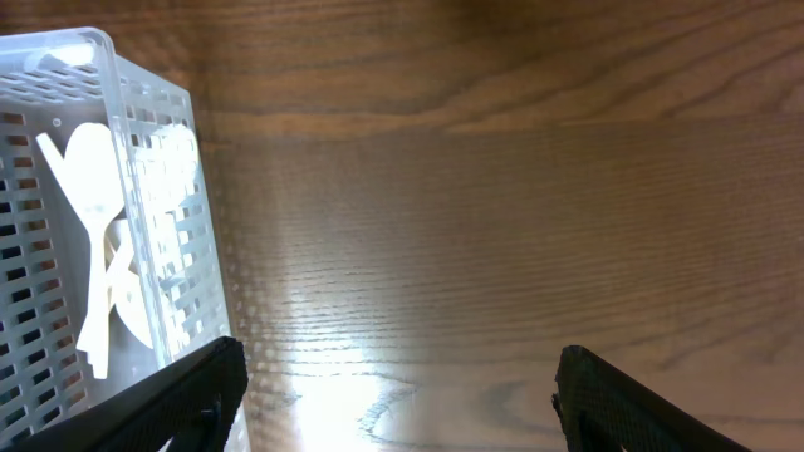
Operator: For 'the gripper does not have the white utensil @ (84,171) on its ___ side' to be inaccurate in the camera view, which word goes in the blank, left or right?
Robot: left
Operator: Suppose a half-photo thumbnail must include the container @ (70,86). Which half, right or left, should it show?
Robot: left
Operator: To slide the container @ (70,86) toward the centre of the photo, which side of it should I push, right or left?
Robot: left
